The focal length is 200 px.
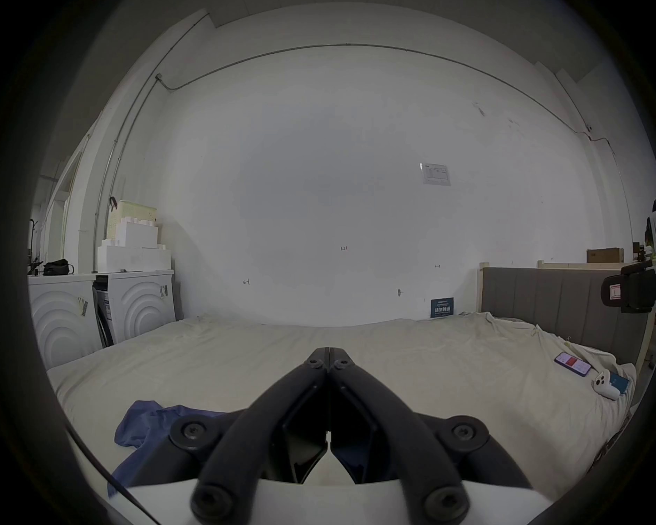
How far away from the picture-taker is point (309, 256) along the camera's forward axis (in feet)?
3.977

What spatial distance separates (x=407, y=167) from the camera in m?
1.174

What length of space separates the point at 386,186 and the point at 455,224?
0.546 m

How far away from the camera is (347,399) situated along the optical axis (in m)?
0.070

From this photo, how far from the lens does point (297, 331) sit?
1021mm

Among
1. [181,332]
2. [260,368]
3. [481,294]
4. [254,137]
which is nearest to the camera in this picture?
[260,368]

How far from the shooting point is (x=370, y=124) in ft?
3.905

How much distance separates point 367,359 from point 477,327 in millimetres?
621

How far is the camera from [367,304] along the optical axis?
118.1 cm

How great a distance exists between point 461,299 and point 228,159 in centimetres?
198.6

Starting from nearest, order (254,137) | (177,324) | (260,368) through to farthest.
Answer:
1. (260,368)
2. (177,324)
3. (254,137)

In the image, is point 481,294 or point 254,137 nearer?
point 481,294

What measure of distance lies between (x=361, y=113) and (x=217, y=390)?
1767 mm

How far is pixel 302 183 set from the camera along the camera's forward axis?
1.219 m

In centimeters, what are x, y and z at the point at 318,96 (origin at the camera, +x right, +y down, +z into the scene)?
(-7.6, -132.7, 121.6)

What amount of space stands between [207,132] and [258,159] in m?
0.700

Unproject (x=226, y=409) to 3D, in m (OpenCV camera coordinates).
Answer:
(-0.260, 0.372, 0.365)

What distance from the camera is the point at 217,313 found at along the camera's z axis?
125.0 cm

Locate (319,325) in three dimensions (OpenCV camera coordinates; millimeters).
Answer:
(-53, 396, 1195)

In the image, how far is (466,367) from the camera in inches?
19.25

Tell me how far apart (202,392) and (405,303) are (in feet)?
3.755

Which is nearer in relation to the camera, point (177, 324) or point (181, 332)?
point (181, 332)
